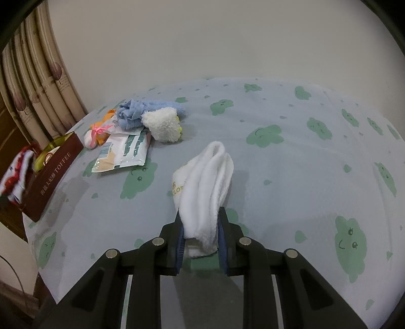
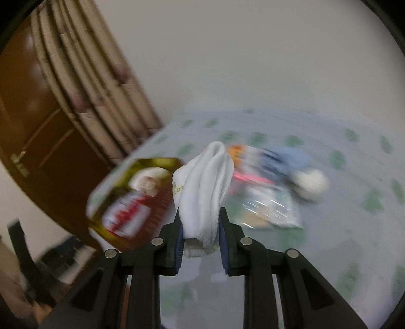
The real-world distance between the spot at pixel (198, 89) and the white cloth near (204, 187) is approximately 646 millimeters.
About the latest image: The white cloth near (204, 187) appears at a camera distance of 117 millimeters.
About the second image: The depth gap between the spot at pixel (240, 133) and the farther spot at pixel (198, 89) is 187 millimeters.
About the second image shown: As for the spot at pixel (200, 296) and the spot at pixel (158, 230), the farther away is the spot at pixel (158, 230).
